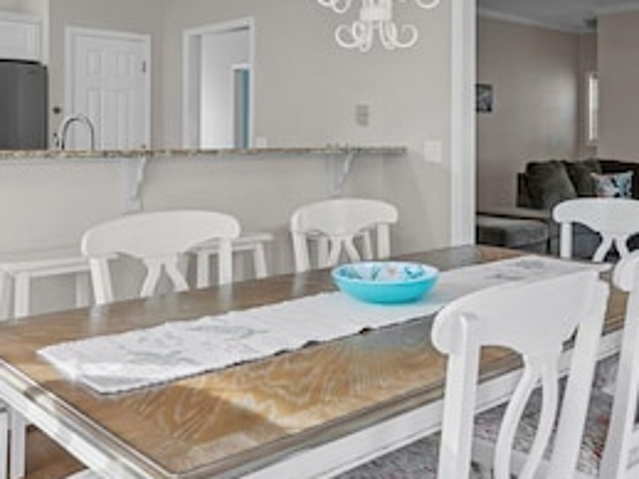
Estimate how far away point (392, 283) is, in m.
2.013
